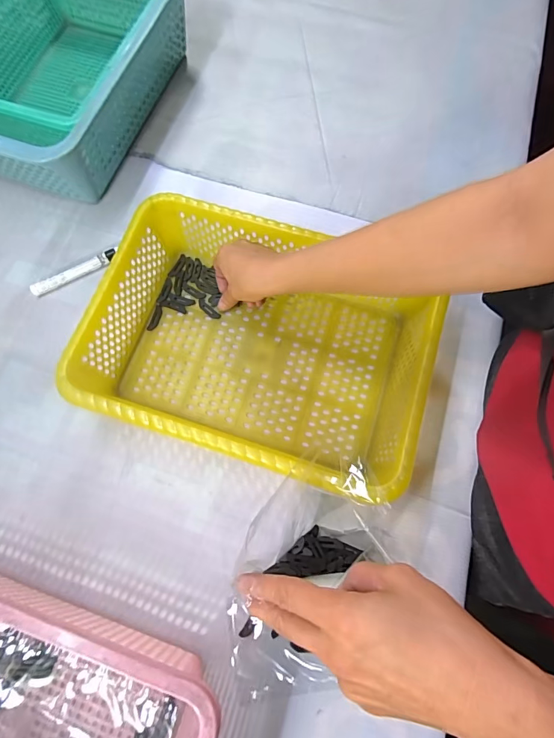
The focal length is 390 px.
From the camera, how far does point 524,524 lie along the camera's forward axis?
32.5 centimetres

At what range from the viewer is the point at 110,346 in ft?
1.461

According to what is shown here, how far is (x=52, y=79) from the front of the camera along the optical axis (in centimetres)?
60.7

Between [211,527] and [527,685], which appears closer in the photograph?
[527,685]

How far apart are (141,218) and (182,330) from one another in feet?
0.447

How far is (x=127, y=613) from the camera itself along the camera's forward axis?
40.4cm

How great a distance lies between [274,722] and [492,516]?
0.289 m

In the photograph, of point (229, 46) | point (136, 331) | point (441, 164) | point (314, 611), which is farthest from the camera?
point (229, 46)

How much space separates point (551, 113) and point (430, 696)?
1345mm

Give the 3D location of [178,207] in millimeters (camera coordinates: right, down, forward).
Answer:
(-113, -186, 450)

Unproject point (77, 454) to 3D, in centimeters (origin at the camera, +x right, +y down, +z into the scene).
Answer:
(-23.1, 9.9, 45.3)

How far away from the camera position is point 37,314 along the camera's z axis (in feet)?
1.637

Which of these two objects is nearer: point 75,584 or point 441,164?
point 75,584

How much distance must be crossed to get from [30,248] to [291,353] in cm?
38.6

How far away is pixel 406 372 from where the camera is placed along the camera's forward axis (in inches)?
16.67

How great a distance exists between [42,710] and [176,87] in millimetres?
804

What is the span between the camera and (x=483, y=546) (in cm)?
40.3

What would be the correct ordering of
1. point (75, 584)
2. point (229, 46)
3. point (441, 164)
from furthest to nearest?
1. point (229, 46)
2. point (441, 164)
3. point (75, 584)

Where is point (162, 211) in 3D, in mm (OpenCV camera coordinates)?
(-132, -182, 452)

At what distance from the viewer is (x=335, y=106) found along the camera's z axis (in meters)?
0.595

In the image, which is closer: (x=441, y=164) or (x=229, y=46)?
(x=441, y=164)

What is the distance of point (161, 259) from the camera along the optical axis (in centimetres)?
49.3

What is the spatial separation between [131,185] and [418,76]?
48.2 centimetres
